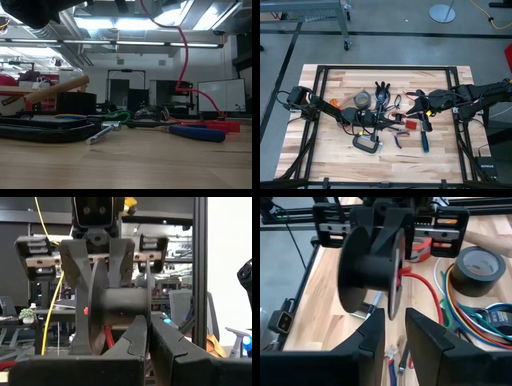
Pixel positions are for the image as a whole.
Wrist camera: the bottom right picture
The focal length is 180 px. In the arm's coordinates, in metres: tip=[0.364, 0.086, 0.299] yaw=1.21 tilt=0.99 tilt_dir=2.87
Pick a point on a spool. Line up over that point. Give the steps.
Spool: at (394, 267)
Where the gripper would land: (402, 384)
Gap right in the picture ≈ 0.002 m
Gap up in the picture ≈ 0.038 m
Picture right, in the arm's axes = (cos(yaw), sin(yaw)) = (cos(1.21), sin(1.21)) = (0.353, 0.936)
Picture up, in the arm's axes = (-sin(yaw), cos(yaw)) = (-0.936, 0.353)
Move = gap right × picture right + gap up × picture up = 0.002 × (0.353, 0.936) + 0.038 × (-0.936, 0.353) = (-0.035, 0.015) m
Goal = tip + move = (0.364, 0.086) + (-0.035, 0.015) = (0.329, 0.101) m
Length of the move = √((-0.035)² + 0.015²) = 0.038 m
Lined up already (within 0.02 m)? 0.038 ≥ 0.02, so no
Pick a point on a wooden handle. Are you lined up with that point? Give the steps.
Wooden handle: at (491, 243)
Where the gripper would land: (402, 384)
Gap right in the picture ≈ 0.218 m
Gap up in the picture ≈ 0.260 m
Picture right, in the arm's axes = (cos(yaw), sin(yaw)) = (cos(1.21), sin(1.21)) = (0.353, 0.936)
Picture up, in the arm's axes = (-sin(yaw), cos(yaw)) = (-0.936, 0.353)
Move = gap right × picture right + gap up × picture up = 0.218 × (0.353, 0.936) + 0.260 × (-0.936, 0.353) = (-0.166, 0.296) m
Goal = tip + move = (0.364, 0.086) + (-0.166, 0.296) = (0.198, 0.382) m
Length of the move = √((-0.166)² + 0.296²) = 0.339 m
Lined up (within 0.02 m)? 0.339 ≥ 0.02, so no
